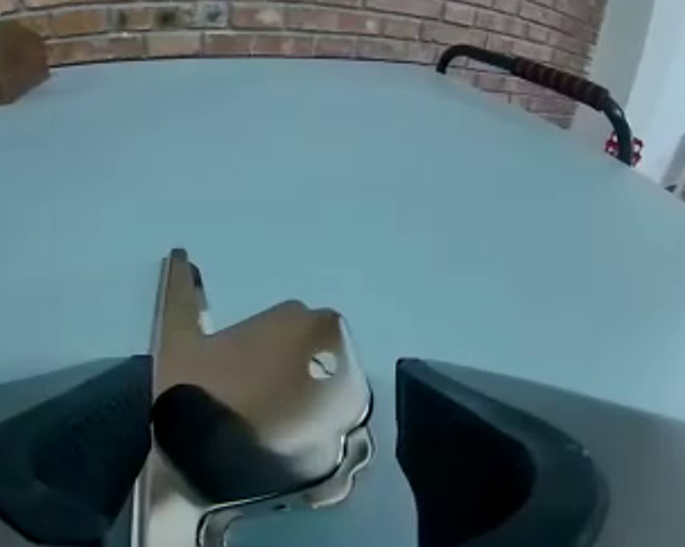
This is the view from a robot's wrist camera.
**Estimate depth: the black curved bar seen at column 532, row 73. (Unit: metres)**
0.500 m.

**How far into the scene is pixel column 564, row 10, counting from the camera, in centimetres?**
81.1 cm.

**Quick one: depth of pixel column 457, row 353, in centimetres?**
15.1 cm.

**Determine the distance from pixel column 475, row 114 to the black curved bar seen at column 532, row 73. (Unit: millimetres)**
183 mm.

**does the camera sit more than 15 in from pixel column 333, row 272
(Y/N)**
N.

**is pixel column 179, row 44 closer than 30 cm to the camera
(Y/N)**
N.

